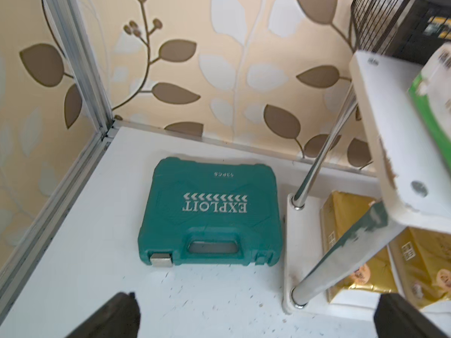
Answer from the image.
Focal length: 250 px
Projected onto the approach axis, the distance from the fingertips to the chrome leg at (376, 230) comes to 10cm.
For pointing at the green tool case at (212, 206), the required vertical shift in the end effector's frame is down.
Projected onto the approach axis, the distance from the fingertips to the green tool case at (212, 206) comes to 32cm.
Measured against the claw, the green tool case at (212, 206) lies left.
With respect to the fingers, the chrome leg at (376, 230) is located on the right.
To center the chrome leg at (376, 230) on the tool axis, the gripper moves 10cm to the right and 5cm down.
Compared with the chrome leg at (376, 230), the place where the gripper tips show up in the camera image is lower.
